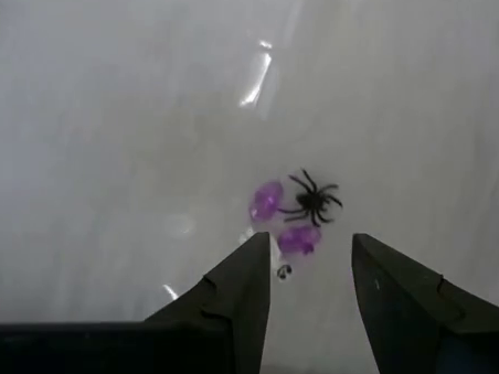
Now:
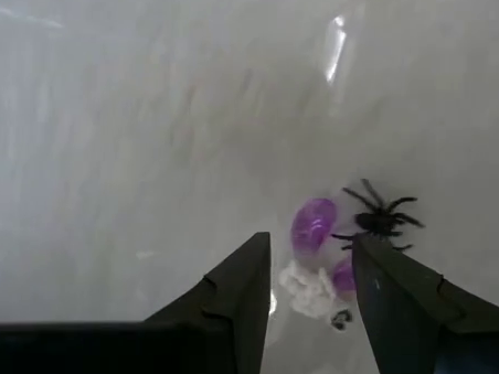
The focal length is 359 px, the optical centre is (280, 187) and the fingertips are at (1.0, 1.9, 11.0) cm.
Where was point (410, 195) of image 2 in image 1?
[335, 183]
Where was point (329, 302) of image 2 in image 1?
[275, 260]
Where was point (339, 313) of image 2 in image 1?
[282, 267]
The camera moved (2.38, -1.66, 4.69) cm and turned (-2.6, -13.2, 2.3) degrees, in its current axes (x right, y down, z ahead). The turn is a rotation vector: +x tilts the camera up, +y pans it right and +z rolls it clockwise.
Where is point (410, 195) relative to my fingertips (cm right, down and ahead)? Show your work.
In image 1: (335, 183)
Lens distortion: small
Without the rotation = (335, 183) rotated by (2.6, 13.2, -2.3) degrees = (424, 162)
Disparity in y = 162 − 195 = -33 px
Pixels from centre = 162 − 187 = -25 px
Depth = (focal length × move down − pixels from centre × move ahead) ÷ disparity = (359 × (-1.66) − (-25) × 4.69) ÷ (-33) = (-595.94 − (-117.25)) ÷ (-33) = -478.69 ÷ (-33) = 14.5 cm
Right of the camera = (x − centre x) × depth ÷ focal length = (410 − 280) × 14.5 ÷ 359 = 5.3 cm
Down from the camera = (y − centre y) × depth ÷ focal length = (195 − 187) × 14.5 ÷ 359 = 0.3 cm
Offset = (right, down, depth) − fingertips = (5.3, 0.3, 14.5) − (1.0, 1.9, 11.0) = (4.3, -1.6, 3.5) cm
If I closed now, would that point be between the fingertips? no
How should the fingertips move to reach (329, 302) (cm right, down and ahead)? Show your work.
In image 1: (275, 260)
Lens distortion: small
Without the rotation = (275, 260) rotated by (2.6, 13.2, -2.3) degrees = (361, 243)
Disparity in y = 243 − 302 = -59 px
Pixels from centre = 243 − 187 = 56 px
Depth = (focal length × move down − pixels from centre × move ahead) ÷ disparity = (359 × (-1.66) − 56 × 4.69) ÷ (-59) = (-595.94 − 262.64) ÷ (-59) = -858.58 ÷ (-59) = 14.6 cm
Right of the camera = (x − centre x) × depth ÷ focal length = (329 − 280) × 14.6 ÷ 359 = 2.0 cm
Down from the camera = (y − centre y) × depth ÷ focal length = (302 − 187) × 14.6 ÷ 359 = 4.7 cm
Offset = (right, down, depth) − fingertips = (2.0, 4.7, 14.6) − (1.0, 1.9, 11.0) = (1.0, 2.8, 3.6) cm
If I closed now, would that point be between the fingertips? no
